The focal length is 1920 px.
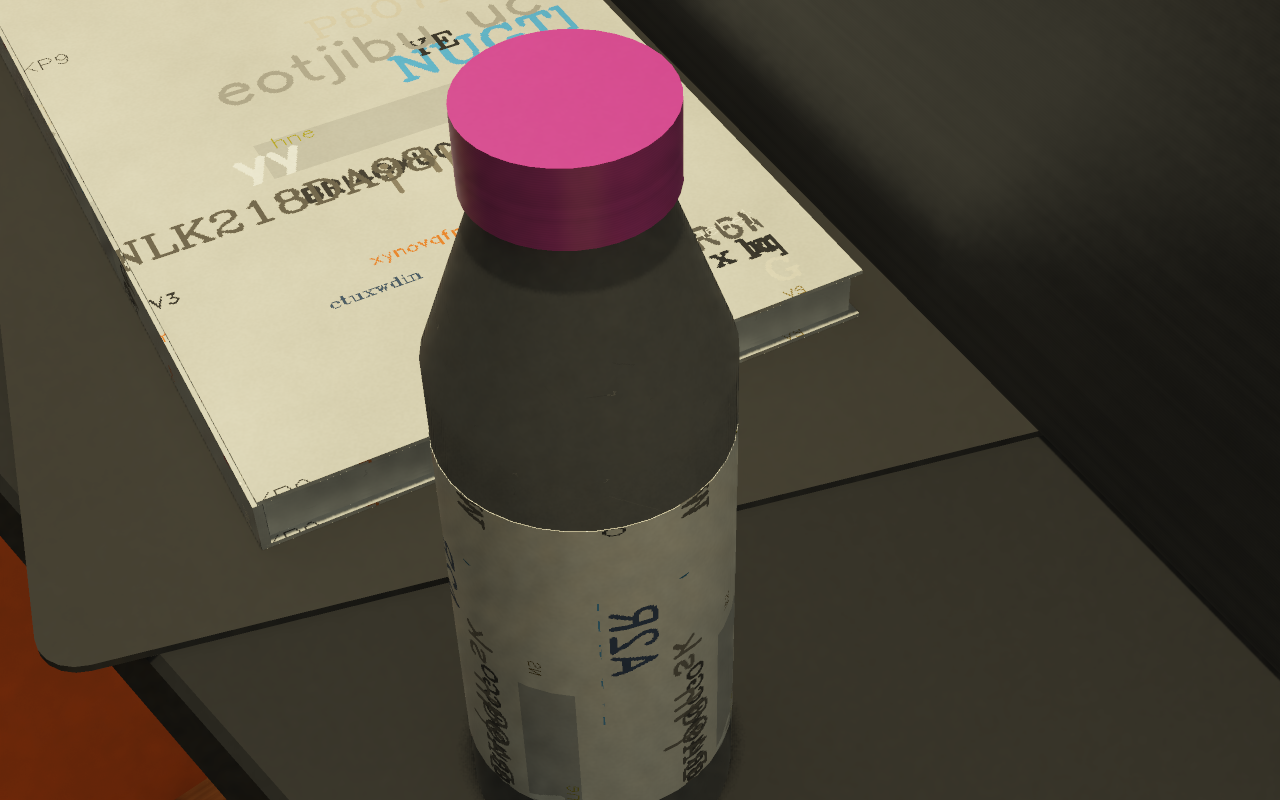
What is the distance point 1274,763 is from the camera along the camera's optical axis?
13.28 inches

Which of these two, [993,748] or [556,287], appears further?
[993,748]

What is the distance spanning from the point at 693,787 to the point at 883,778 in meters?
0.037

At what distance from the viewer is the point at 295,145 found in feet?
1.463

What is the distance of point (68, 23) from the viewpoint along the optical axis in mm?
484

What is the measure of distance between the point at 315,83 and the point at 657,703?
222mm

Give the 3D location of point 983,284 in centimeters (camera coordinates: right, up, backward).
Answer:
(7.0, 2.4, -39.3)

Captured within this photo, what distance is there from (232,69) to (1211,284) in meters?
0.250

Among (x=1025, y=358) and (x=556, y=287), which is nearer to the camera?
(x=556, y=287)

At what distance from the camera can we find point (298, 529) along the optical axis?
0.377m

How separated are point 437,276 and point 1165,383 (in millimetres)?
154

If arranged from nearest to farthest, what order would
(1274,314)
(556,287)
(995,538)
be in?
(556,287) → (1274,314) → (995,538)

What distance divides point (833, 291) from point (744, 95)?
0.070 metres

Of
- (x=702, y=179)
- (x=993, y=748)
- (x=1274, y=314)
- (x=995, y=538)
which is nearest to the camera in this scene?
(x=1274, y=314)

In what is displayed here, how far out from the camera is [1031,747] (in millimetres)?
341

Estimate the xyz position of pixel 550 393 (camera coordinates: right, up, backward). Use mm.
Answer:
(-12, 1, -253)

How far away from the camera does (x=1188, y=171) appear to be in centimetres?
32.1

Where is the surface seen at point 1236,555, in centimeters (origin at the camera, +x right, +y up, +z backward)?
(10.8, -2.8, -34.8)

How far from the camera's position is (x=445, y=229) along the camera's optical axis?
1.388 feet

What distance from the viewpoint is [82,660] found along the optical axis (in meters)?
0.357

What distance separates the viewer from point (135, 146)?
447 mm

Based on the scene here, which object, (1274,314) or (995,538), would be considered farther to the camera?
(995,538)

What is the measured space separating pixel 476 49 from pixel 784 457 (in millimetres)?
146
